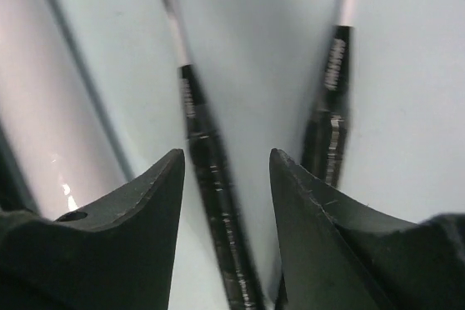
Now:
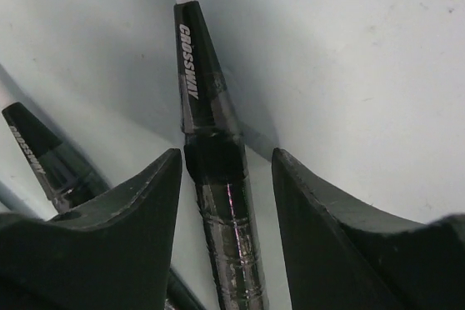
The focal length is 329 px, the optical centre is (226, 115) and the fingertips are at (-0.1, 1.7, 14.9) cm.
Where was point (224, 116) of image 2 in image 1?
[344, 106]
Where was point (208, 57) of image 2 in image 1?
[348, 65]
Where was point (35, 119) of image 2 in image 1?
[195, 79]
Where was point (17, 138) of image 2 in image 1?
[185, 88]
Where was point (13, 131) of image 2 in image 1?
[185, 82]
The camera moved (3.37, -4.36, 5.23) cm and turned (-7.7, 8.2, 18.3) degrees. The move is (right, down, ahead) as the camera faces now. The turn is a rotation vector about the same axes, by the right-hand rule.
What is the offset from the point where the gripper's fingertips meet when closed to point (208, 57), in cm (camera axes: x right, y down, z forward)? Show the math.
Same point in image 1: (348, 65)
Lens distortion: small
Without the rotation = (348, 65) rotated by (7.7, -8.2, -18.3) degrees = (272, -7)
Shift in x = 272 - 208 = 64 px
Pixels from centre = 272 - 226 = 46 px
Depth = (focal length · move right - pixels from centre · move ahead) / shift = (329 · 3.37 - 46 · 5.23) / 64 = (1108.73 - 240.58) / 64 = 868.15 / 64 = 13.6 cm
Right of the camera = (x - centre x) · depth / focal length = (208 - 226) · 13.6 / 329 = -0.7 cm
Down from the camera = (y - centre y) · depth / focal length = (57 - 115) · 13.6 / 329 = -2.4 cm
Offset = (right, down, depth) - fingertips = (-0.7, -2.4, 13.6) - (-0.1, 1.7, 14.9) = (-0.6, -4.1, -1.3) cm
Would the fingertips close on that exact spot? no
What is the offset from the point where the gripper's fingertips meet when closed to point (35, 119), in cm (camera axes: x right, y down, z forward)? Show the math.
Same point in image 1: (195, 79)
Lens distortion: small
Without the rotation = (195, 79) rotated by (7.7, -8.2, -18.3) degrees = (128, 52)
Shift in x = 128 - 35 = 93 px
Pixels from centre = 128 - 226 = -98 px
Depth = (focal length · move right - pixels from centre · move ahead) / shift = (329 · 3.37 - (-98) · 5.23) / 93 = (1108.73 - (-512.54)) / 93 = 1621.27 / 93 = 17.4 cm
Right of the camera = (x - centre x) · depth / focal length = (35 - 226) · 17.4 / 329 = -10.1 cm
Down from the camera = (y - centre y) · depth / focal length = (119 - 115) · 17.4 / 329 = 0.2 cm
Offset = (right, down, depth) - fingertips = (-10.1, 0.2, 17.4) - (-0.1, 1.7, 14.9) = (-10.0, -1.5, 2.5) cm
Would the fingertips close on that exact spot? no
